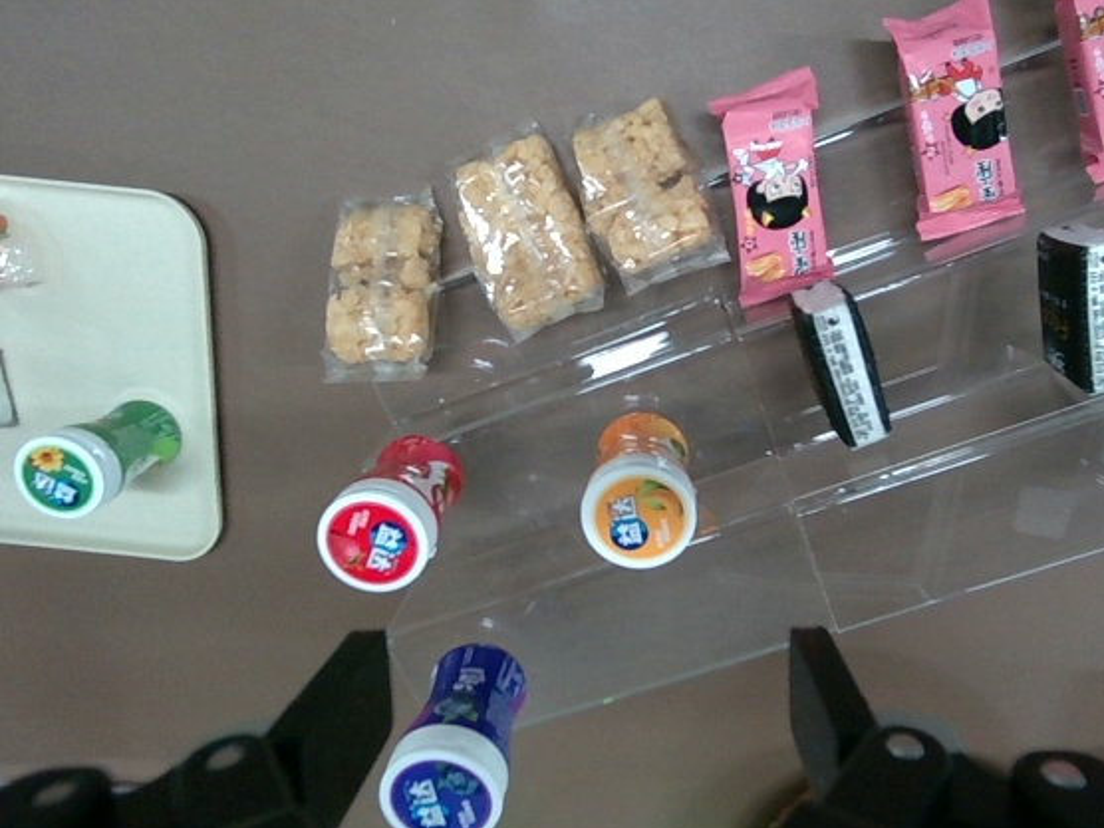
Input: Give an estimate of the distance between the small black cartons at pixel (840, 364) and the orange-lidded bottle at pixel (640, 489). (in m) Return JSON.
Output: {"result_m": 0.11}
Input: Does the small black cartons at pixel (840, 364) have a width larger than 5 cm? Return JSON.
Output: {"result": false}
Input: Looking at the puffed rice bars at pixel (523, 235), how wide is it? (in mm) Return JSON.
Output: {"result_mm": 73}
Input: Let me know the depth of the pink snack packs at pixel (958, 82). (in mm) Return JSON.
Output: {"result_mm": 402}
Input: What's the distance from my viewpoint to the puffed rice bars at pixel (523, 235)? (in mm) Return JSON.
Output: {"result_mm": 459}
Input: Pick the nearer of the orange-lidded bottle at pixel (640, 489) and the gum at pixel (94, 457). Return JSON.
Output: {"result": "orange-lidded bottle"}
